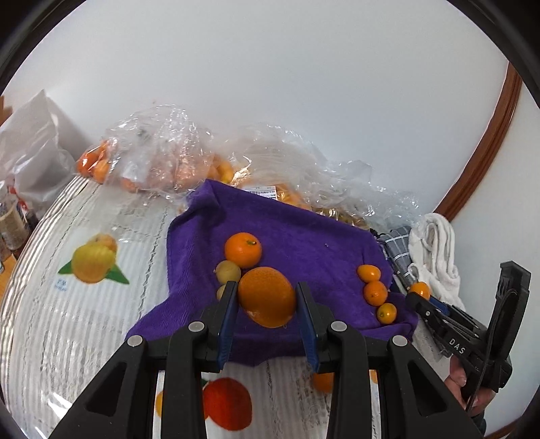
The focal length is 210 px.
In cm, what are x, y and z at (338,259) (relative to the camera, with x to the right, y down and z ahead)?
(11.9, 4.2, 33.2)

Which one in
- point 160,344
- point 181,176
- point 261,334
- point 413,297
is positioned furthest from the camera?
point 181,176

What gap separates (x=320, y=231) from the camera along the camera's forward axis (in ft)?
1.153

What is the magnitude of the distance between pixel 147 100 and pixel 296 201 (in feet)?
1.096

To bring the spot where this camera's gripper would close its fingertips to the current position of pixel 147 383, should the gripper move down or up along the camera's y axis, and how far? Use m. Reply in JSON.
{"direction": "down", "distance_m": 0.018}

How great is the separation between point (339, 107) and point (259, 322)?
39.2cm

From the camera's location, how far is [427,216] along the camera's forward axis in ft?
1.321

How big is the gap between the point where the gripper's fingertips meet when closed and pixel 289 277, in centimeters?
13.5

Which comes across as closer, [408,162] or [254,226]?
[254,226]

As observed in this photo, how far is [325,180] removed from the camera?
14.23 inches

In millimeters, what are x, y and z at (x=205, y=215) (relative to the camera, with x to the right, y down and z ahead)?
(-72, -22, 236)

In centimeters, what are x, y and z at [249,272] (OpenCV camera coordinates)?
(-0.9, 2.1, 11.4)

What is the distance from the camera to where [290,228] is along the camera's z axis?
33.1 cm

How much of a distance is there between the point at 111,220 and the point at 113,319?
12.6cm

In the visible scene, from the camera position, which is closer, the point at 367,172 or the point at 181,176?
the point at 181,176

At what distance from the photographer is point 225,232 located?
10.65 inches

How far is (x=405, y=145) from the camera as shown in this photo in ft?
1.264

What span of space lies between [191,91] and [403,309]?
1.668ft

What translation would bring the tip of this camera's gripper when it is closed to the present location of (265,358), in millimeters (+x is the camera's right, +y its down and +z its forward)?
(-1, 77, 34)

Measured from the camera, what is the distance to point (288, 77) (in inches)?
11.12

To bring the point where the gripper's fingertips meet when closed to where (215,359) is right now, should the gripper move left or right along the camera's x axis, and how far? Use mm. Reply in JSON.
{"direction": "left", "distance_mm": 18}

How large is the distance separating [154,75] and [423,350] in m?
0.692

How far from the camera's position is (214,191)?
27.5 cm

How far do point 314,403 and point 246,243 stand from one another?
187mm

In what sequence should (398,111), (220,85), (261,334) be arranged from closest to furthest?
(261,334) < (220,85) < (398,111)

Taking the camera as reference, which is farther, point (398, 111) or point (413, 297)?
point (398, 111)

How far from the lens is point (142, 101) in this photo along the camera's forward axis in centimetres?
27.0
